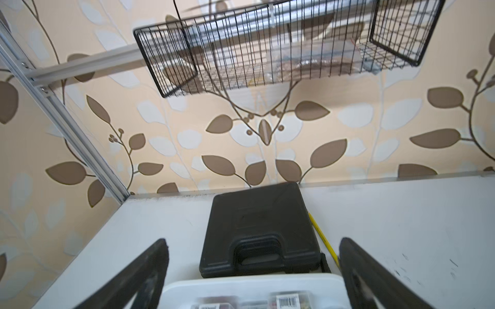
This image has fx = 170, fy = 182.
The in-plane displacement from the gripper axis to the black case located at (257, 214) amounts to 0.012 m right and 0.209 m down.
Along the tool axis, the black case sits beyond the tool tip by 0.231 m.
